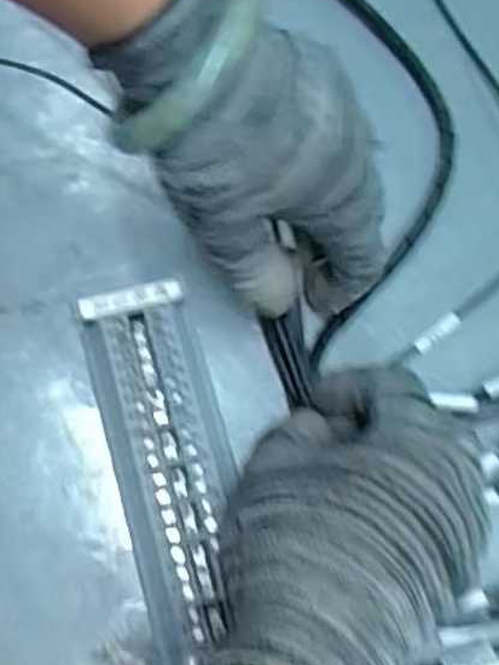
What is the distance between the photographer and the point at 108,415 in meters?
0.29

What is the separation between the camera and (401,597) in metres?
0.25

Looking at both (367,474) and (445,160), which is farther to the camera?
(445,160)

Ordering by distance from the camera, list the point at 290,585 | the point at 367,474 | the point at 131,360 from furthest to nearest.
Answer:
the point at 131,360 > the point at 367,474 > the point at 290,585

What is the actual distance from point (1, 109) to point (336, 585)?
0.28 metres

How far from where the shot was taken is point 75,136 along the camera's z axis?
381mm

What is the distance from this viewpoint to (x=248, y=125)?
0.27 m

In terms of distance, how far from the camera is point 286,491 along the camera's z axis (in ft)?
0.85

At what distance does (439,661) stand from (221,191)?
0.19 m

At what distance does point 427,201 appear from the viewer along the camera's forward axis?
389mm

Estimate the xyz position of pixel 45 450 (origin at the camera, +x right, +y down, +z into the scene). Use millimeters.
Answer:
(-83, 48, 330)

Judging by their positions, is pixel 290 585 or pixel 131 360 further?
pixel 131 360

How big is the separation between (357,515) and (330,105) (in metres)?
0.14

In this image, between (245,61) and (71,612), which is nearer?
(245,61)

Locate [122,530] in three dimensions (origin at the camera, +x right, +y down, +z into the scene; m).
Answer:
(-0.051, 0.077, 0.326)

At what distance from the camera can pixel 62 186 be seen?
37.2 centimetres

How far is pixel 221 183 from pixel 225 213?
12 mm

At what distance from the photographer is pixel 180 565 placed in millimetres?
281

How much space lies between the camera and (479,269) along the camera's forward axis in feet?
1.18

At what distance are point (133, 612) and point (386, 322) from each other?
159 millimetres

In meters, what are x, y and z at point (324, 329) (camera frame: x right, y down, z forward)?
(0.032, -0.002, 0.361)

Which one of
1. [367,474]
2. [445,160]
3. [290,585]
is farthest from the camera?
[445,160]

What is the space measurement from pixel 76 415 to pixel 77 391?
0.01 meters
